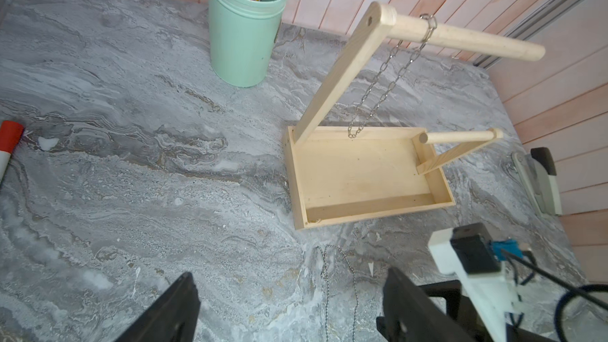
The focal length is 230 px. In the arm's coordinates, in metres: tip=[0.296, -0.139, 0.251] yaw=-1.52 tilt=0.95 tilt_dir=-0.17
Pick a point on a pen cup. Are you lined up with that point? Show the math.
Pen cup: at (244, 21)
Spot straight below the gripper: (237, 271)
Gap right in the image: about -0.028 m (measured parallel to the ground, though from here the point appears right of the landing spot)
Gap up in the image: about 0.278 m
Image right, in the arm's axes = (cos(yaw), sin(yaw)) = (cos(-1.52), sin(-1.52)) = (0.051, -0.999)
Image up, in the arm's axes = (-sin(yaw), cos(yaw)) = (0.999, 0.051)
Move = gap right * image right + gap up * image up = -0.028 * (0.051, -0.999) + 0.278 * (0.999, 0.051) = (0.276, 0.042) m
New position = tip + move = (0.296, -0.139) + (0.276, 0.042) = (0.572, -0.097) m
Distance to move = sqrt(0.276^2 + 0.042^2) = 0.279 m
Lined up (within 0.02 m)? 0.279 >= 0.02, so no
